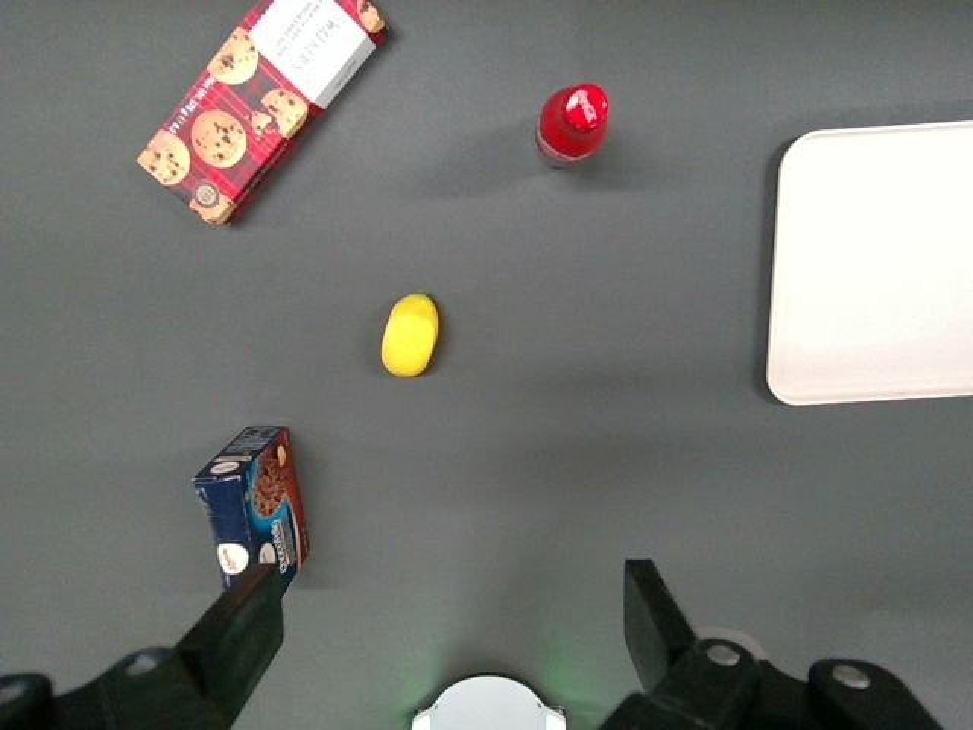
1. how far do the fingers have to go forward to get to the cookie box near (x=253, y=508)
35.6 centimeters
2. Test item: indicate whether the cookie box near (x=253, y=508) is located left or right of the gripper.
left
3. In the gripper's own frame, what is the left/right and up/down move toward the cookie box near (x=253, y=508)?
20.2 centimeters left and 13.2 centimeters down
